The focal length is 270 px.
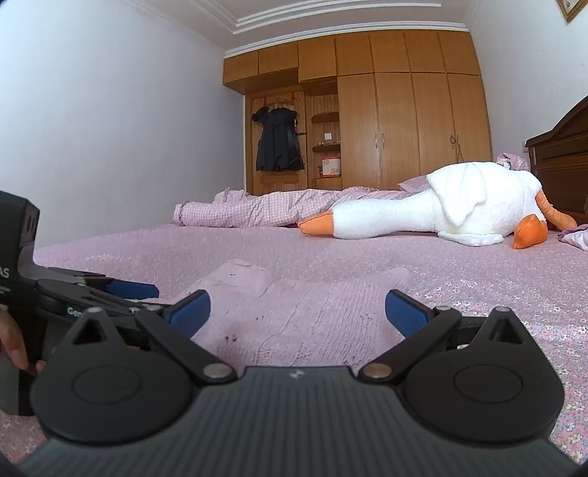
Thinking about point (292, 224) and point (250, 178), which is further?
point (250, 178)

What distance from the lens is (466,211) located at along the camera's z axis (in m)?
0.72

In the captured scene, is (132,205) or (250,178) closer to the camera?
(132,205)

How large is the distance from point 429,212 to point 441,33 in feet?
9.60

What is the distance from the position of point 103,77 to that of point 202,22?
4.705ft

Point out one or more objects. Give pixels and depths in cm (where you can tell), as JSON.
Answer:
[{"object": "wooden wardrobe", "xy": [411, 121], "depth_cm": 256.0}, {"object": "garment", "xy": [301, 304]}, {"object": "black dress", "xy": [279, 139], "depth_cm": 344.1}]

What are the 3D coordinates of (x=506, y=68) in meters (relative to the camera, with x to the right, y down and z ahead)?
(1.772, -1.373, 1.518)

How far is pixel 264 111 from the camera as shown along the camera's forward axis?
3.60 metres

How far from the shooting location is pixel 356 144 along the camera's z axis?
2779mm

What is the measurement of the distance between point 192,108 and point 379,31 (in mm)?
2360

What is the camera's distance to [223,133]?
336.7cm

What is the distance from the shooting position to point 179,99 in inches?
100.64

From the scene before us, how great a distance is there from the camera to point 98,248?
638 millimetres

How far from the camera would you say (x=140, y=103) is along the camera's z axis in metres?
2.07

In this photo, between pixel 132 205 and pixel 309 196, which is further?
pixel 132 205

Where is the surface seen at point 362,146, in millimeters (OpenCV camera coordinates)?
(665, -879, 2764)

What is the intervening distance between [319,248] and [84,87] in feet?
7.45

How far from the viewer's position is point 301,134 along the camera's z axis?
353.0cm
